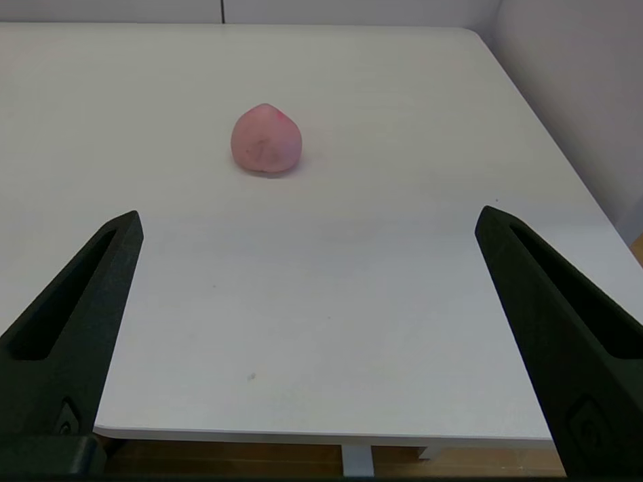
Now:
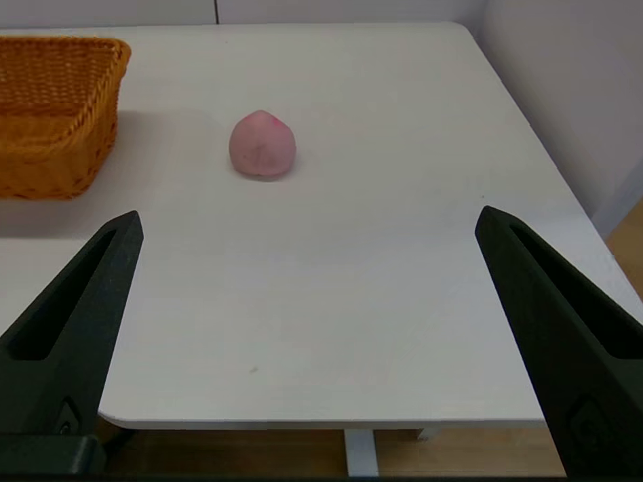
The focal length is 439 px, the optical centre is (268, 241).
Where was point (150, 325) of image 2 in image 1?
[139, 324]
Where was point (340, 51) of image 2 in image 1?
[348, 52]
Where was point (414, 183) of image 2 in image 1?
[426, 184]
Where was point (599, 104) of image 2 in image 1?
[622, 107]
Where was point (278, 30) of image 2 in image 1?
[285, 30]
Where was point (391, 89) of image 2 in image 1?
[402, 91]
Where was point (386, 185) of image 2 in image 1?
[396, 186]
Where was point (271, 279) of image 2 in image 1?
[272, 279]
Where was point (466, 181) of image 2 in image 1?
[481, 184]
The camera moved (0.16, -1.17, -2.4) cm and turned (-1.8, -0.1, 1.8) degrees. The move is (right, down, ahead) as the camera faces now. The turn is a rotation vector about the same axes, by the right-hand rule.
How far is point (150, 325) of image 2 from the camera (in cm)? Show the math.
Same point in image 1: (139, 324)
Lens distortion: small
Corrected for the turn = (139, 324) rotated by (1.8, 0.1, -1.8) degrees = (143, 314)
Disparity in y = 314 - 325 = -11 px
Pixels from centre = 314 - 241 = 73 px
Depth = (focal length * move down - pixels from centre * move ahead) / disparity = (439 * (-1.17) - 73 * (-2.4)) / (-11) = (-513.63 - (-175.2)) / (-11) = -338.43 / (-11) = 30.8 cm
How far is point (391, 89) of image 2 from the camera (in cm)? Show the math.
Same point in image 1: (402, 91)
Lens distortion: small
Corrected for the turn = (402, 91) rotated by (1.8, 0.1, -1.8) degrees = (399, 71)
Disparity in y = 71 - 89 = -18 px
Pixels from centre = 71 - 241 = -170 px
Depth = (focal length * move down - pixels from centre * move ahead) / disparity = (439 * (-1.17) - (-170) * (-2.4)) / (-18) = (-513.63 - 408) / (-18) = -921.63 / (-18) = 51.2 cm
